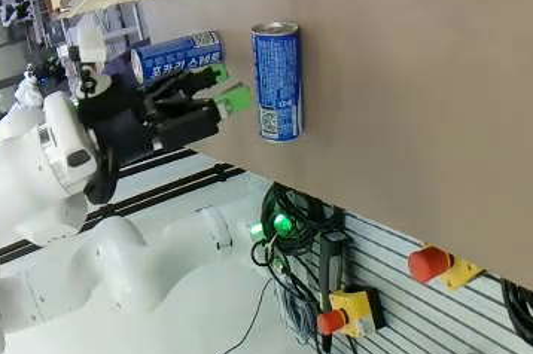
| the can @ (277,64) grip opening (metres) | 0.051 |
| estimated depth of the can @ (277,64) (metres) | 0.565 |
